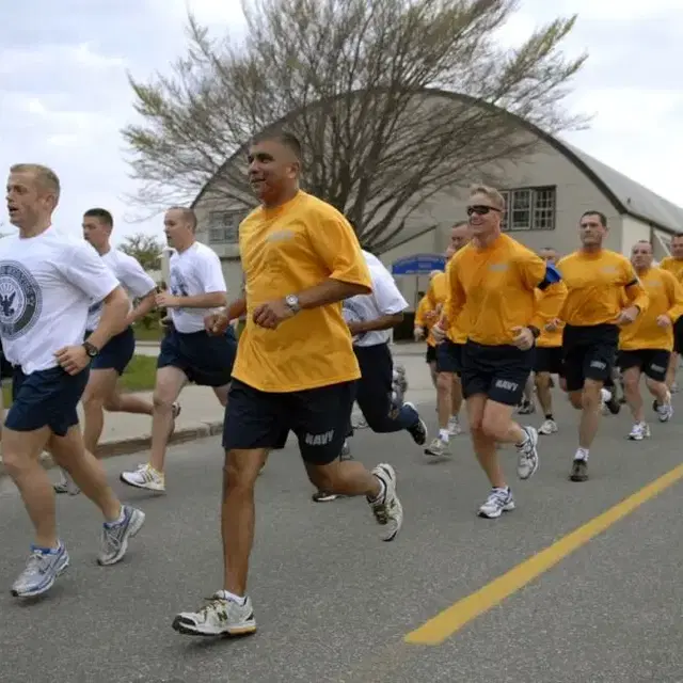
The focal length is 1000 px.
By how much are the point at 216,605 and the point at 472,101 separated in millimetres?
25238

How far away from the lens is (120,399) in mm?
7434

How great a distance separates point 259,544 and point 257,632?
1.50 meters

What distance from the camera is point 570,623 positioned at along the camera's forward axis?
13.4 feet

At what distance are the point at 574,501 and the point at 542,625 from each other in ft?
8.85

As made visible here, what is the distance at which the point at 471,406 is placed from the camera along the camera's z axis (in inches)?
243

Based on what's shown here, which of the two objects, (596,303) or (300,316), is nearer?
(300,316)

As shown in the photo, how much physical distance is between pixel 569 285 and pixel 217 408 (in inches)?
207

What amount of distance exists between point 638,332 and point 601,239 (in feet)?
7.86

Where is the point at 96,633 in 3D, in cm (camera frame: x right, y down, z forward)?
(-98, 116, 399)

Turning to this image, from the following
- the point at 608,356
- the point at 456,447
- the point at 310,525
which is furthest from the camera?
the point at 456,447

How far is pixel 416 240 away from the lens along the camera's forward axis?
39312 millimetres

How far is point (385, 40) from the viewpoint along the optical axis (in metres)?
25.6

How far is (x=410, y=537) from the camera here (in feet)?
18.5

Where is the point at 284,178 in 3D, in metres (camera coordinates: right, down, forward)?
(-0.23, -0.65, 4.03)

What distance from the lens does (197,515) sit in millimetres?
6238

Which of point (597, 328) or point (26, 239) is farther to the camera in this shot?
point (597, 328)

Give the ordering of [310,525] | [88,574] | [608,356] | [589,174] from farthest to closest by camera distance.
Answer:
[589,174]
[608,356]
[310,525]
[88,574]

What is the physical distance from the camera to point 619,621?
13.5ft

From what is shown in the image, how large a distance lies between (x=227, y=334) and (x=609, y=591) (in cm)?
351

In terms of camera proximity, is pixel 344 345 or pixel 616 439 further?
pixel 616 439

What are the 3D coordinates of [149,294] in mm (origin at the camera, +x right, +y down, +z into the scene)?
(-1325, -328, 6922)

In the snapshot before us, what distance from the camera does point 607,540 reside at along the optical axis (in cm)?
554
